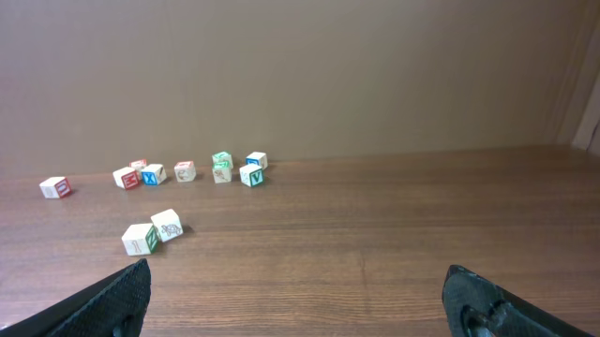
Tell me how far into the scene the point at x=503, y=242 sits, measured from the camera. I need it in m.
Around 0.372m.
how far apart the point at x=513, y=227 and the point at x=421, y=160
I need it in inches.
That's roughly 8.7in.
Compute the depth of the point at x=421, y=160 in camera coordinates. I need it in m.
Depth: 0.593m.
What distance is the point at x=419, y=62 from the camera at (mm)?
552mm or so.
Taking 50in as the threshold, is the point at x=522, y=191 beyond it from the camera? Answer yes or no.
No
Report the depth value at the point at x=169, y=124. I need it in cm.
It's 60.9cm away.
